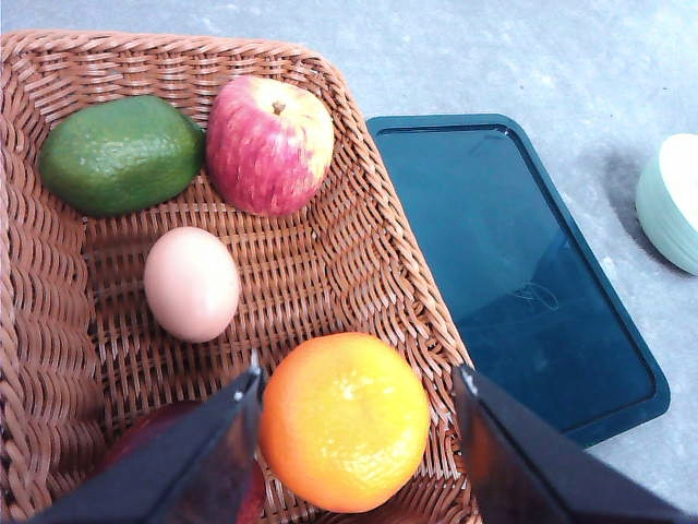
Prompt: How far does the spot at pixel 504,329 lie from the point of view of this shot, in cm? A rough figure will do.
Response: 34 centimetres.

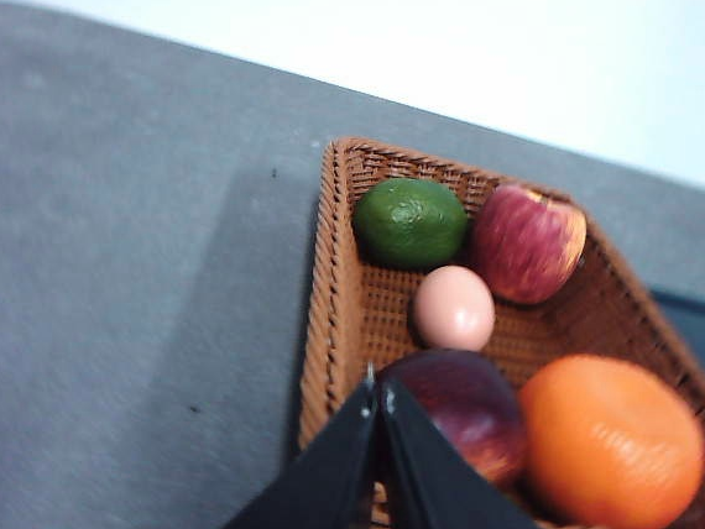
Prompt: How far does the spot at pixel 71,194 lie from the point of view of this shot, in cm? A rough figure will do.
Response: 36 centimetres.

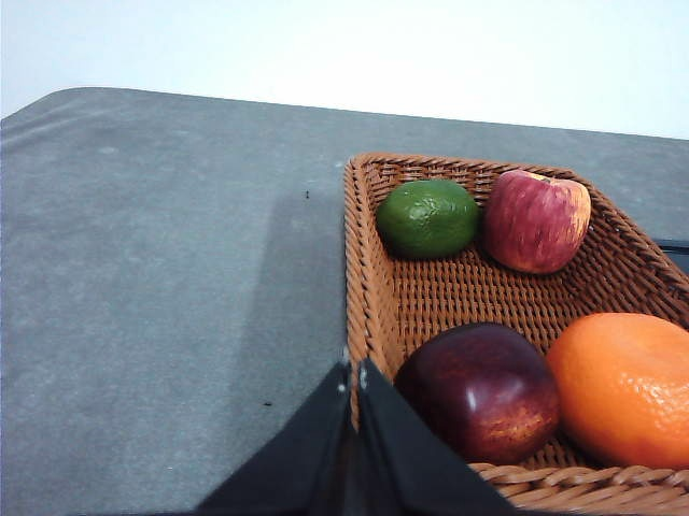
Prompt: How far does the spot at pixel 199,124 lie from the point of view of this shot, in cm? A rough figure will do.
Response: 60 centimetres.

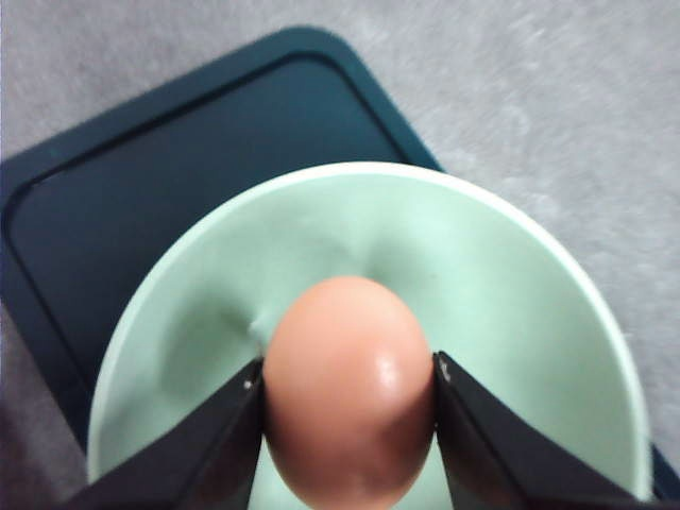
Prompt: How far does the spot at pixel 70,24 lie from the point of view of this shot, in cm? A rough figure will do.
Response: 21 centimetres.

